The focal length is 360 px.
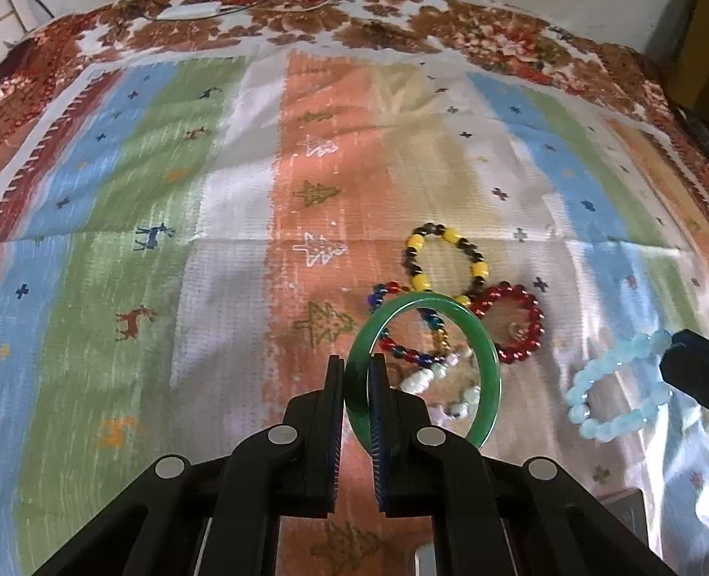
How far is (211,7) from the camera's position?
1.903 feet

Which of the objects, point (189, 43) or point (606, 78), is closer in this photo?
point (189, 43)

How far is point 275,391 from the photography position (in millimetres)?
219

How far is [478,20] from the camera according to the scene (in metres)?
0.675

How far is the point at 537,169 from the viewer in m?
0.395

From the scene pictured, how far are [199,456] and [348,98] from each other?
0.436 metres

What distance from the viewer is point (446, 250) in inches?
12.13

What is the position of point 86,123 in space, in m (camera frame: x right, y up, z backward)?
(-0.369, 0.224, -0.359)

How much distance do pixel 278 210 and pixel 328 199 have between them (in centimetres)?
4.7

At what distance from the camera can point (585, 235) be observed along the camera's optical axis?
0.344 metres

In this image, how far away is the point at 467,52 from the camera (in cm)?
61.2

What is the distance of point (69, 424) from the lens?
176 mm

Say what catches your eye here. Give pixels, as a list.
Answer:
- green bangle (490, 379)

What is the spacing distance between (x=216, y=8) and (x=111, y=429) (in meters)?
0.828

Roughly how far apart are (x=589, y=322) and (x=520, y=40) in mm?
783

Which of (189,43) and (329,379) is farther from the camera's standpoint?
(189,43)

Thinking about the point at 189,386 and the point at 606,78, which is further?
the point at 606,78

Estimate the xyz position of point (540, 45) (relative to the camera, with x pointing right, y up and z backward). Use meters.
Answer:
(0.483, 0.624, -0.688)
